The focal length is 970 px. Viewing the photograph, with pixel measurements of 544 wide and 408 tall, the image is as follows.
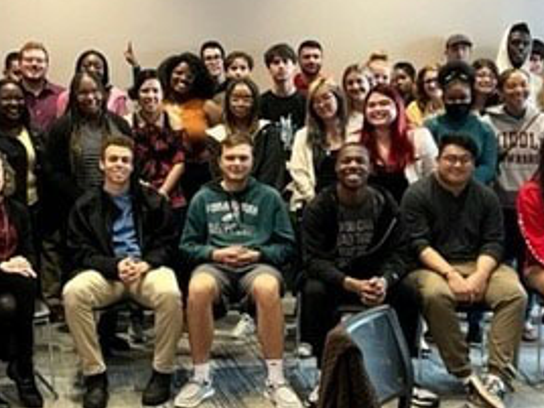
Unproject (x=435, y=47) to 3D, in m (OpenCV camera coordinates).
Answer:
(1.11, -1.08, 6.95)

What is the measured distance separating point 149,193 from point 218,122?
28.9 inches

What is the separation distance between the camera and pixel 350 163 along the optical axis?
14.0 ft

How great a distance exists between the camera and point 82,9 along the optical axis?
20.6ft

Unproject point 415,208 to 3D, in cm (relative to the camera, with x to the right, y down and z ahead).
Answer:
(63, 2, 445)

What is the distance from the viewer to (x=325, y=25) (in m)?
6.72

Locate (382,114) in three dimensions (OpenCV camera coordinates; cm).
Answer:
(50, -41, 463)

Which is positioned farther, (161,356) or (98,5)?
(98,5)

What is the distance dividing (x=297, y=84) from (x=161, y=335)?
2.28m

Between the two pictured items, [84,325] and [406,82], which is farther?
[406,82]

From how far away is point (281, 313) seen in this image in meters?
4.19

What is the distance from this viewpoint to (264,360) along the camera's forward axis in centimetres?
439

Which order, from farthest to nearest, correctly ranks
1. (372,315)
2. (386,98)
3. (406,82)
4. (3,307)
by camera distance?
(406,82)
(386,98)
(3,307)
(372,315)

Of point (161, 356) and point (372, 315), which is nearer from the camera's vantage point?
point (372, 315)

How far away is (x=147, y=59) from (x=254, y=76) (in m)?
0.73

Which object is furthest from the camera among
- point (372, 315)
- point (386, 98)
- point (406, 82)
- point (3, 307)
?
point (406, 82)

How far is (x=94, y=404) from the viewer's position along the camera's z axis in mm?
4008

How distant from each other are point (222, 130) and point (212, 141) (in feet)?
0.23

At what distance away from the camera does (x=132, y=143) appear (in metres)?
4.58

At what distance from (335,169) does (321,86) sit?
18.6 inches

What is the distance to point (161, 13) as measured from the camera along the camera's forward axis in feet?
21.0

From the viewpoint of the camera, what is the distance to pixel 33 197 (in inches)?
181

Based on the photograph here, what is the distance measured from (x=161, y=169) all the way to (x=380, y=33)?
260 cm
